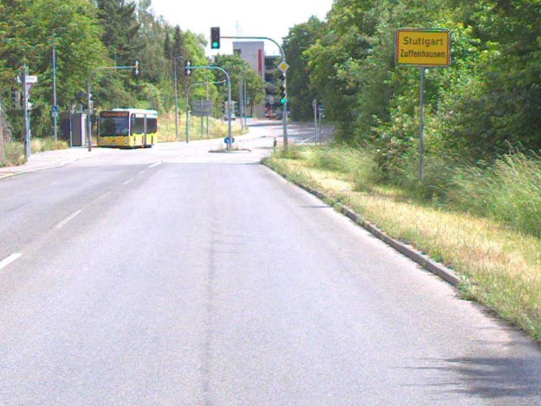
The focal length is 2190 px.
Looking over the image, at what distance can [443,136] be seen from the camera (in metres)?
44.9

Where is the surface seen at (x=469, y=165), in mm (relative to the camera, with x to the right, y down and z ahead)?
(3519, -666, 38761)

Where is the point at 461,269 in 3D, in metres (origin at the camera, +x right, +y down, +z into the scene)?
(1.85, 0.64, 21.20)

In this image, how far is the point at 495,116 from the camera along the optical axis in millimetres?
41543

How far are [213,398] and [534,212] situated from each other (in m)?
18.2

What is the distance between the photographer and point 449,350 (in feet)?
47.4

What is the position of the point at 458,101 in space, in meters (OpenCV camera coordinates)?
(4.16, -2.22, 48.47)

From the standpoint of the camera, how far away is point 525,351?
560 inches

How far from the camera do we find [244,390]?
40.1 feet

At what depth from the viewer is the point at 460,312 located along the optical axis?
676 inches

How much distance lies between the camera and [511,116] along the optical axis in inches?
1572

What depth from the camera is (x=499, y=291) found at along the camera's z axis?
58.8ft

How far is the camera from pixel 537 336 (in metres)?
15.3
